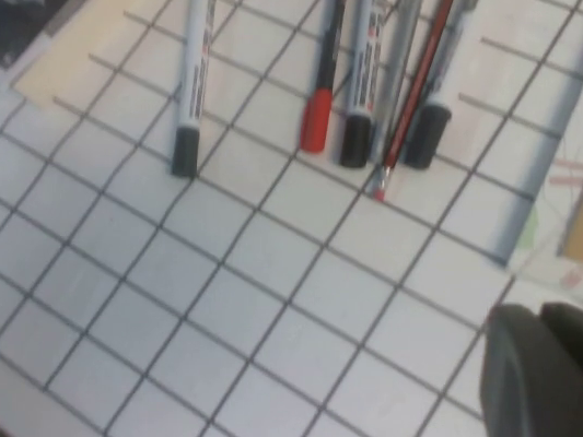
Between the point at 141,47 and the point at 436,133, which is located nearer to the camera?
the point at 436,133

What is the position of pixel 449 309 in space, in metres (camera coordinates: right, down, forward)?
(0.083, 0.048, 0.352)

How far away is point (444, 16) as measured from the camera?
407mm

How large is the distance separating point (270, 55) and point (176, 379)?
0.21 metres

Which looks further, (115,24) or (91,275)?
(115,24)

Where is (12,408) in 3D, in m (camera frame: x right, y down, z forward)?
(-0.165, 0.112, 0.390)

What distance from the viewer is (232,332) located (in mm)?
374

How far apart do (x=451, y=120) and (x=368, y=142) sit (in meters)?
0.05

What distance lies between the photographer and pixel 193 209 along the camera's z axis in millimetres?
405

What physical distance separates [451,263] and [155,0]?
10.80 inches

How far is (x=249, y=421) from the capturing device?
1.170 feet

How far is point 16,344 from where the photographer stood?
1.320 feet

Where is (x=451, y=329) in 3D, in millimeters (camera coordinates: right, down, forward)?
(84, 58, 348)

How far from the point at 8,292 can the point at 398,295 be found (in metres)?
0.24

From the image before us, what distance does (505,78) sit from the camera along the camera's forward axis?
0.39 m

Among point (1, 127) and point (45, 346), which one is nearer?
point (45, 346)

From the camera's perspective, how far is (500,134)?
14.86 inches

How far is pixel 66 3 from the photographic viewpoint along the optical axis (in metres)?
0.43

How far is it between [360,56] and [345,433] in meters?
0.22

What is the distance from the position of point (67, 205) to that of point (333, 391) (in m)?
0.21

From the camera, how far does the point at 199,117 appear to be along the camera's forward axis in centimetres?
41.6
